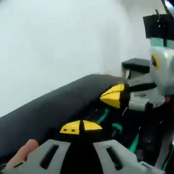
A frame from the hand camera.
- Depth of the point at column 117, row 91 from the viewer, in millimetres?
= 159
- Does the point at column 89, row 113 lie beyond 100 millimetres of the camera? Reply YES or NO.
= YES
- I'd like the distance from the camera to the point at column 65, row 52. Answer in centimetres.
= 38.6
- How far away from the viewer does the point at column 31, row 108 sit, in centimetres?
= 23.5
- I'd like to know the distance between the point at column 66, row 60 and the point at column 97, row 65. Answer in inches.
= 11.9
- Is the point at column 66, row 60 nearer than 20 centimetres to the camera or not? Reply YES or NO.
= NO
